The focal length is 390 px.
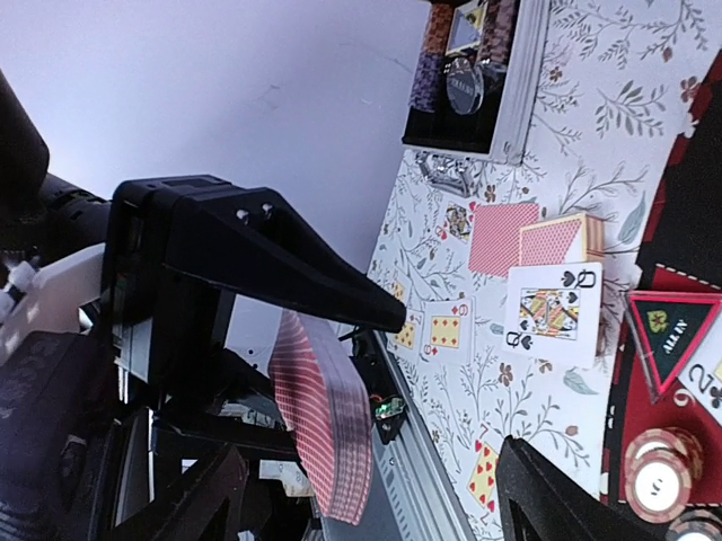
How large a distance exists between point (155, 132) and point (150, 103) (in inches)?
1.80

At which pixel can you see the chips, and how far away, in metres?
(660,479), 0.130 metres

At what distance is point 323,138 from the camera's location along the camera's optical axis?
57.2 centimetres

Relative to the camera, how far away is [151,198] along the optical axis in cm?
10.2

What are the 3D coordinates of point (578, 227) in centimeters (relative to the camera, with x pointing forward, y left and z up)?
(21.6, -13.5, 2.6)

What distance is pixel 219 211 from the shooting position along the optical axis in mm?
107

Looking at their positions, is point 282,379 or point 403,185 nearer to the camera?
point 282,379

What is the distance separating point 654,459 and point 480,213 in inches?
10.37

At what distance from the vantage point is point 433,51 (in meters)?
0.399

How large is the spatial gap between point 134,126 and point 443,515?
64.3 cm

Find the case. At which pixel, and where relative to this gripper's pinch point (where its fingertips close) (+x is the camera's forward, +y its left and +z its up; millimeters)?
(525, 85), offset (183, -133, 205)

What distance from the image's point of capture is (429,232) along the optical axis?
449 millimetres

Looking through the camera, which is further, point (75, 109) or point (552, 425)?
point (75, 109)

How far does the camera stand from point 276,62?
494mm

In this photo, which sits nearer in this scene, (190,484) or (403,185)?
(190,484)

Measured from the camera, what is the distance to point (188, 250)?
0.338 feet

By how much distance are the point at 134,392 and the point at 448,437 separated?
1.014 feet

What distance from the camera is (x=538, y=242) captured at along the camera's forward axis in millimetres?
249

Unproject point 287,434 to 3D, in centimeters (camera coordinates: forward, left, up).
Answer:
(14.2, 3.0, -6.6)
